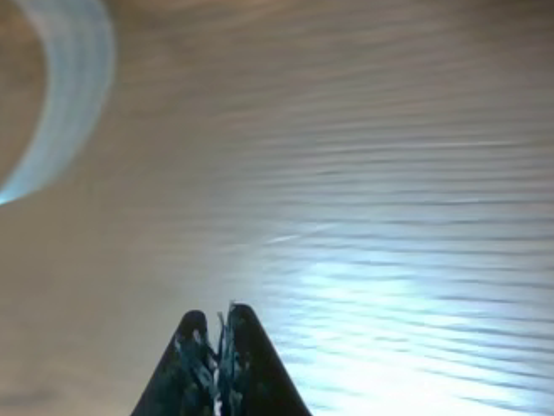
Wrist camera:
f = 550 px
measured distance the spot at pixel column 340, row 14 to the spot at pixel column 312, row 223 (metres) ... 0.077
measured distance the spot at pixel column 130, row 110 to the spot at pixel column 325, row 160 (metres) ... 0.088
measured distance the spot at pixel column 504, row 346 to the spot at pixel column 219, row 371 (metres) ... 0.149
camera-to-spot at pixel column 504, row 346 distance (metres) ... 0.198
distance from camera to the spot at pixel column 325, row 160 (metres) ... 0.204
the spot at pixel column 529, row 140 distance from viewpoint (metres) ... 0.181
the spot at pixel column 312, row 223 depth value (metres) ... 0.211
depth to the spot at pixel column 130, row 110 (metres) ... 0.228
